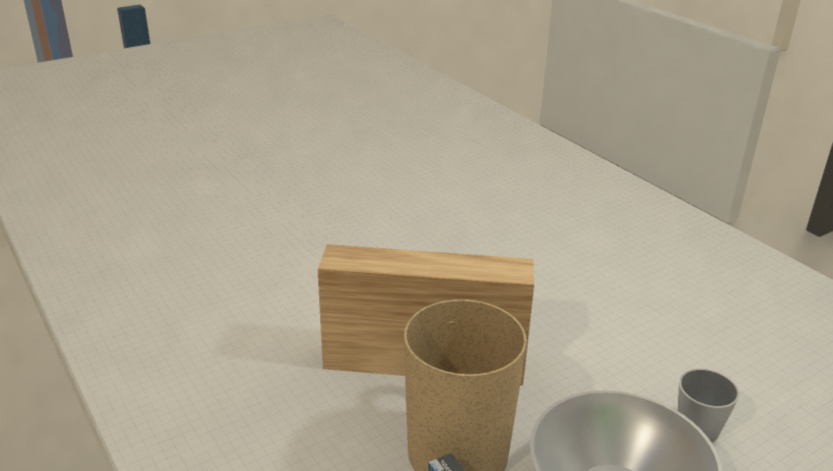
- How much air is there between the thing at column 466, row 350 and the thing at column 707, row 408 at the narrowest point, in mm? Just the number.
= 135
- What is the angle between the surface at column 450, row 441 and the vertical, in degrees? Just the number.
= 2
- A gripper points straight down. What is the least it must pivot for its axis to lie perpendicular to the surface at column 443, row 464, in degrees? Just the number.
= 0
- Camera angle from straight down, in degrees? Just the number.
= 59
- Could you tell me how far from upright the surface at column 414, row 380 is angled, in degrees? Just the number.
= 2
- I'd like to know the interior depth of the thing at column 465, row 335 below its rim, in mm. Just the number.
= 110
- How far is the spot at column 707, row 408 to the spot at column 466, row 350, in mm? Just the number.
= 190
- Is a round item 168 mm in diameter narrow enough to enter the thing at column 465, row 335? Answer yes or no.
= no
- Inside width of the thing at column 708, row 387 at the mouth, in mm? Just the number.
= 42
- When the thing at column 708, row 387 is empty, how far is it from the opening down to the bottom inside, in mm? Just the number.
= 39
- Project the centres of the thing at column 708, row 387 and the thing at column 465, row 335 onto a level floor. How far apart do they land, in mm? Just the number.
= 199
